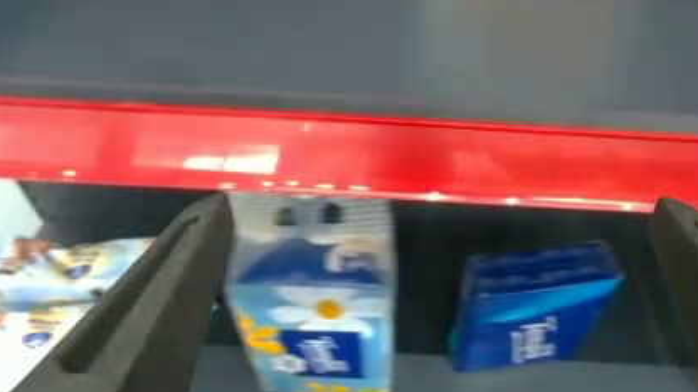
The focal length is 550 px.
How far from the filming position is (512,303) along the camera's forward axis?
521 mm

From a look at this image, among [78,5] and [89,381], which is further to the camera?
[78,5]

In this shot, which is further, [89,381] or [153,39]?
[153,39]

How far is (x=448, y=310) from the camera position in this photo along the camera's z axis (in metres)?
0.673

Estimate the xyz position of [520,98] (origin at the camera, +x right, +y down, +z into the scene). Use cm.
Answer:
(8.6, -4.8, 27.1)

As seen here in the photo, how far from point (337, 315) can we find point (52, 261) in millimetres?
347

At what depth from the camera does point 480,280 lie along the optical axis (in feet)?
1.710

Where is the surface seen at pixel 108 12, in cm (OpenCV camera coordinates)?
(-13.7, -10.6, 34.3)

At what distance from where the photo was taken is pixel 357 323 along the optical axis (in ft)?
1.626

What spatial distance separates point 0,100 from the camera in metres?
0.288

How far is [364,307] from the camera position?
47.7 cm

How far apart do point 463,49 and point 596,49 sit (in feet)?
0.245

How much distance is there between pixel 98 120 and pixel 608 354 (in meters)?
0.594

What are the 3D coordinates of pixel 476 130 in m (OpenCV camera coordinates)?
(0.060, -0.030, 0.256)

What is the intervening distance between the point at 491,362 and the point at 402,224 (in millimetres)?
230

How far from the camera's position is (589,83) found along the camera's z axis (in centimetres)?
28.0

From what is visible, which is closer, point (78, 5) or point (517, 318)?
point (78, 5)

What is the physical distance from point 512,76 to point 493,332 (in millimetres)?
345

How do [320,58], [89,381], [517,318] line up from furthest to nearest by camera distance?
1. [517,318]
2. [320,58]
3. [89,381]

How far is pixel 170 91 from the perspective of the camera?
284 millimetres

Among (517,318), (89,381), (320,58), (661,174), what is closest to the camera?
(89,381)

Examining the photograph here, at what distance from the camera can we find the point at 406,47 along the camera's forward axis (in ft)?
1.008

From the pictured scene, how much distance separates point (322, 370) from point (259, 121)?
36.1cm
